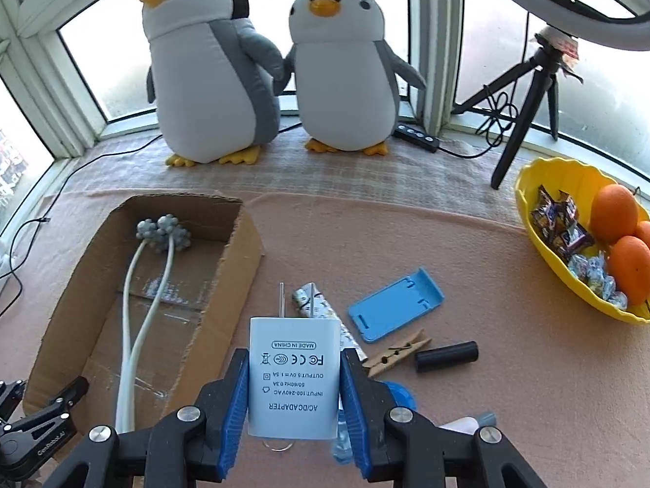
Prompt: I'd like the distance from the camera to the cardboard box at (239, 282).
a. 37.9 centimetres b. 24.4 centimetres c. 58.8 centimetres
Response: b

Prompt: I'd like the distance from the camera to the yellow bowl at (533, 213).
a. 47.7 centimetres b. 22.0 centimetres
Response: b

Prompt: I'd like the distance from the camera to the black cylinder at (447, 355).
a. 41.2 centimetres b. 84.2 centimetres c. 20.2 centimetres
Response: c

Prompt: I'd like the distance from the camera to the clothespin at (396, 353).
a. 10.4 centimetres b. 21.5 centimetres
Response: b

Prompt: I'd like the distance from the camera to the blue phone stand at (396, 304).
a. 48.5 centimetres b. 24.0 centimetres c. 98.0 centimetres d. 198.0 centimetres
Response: b

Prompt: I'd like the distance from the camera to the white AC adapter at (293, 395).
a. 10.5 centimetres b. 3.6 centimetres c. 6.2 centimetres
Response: a

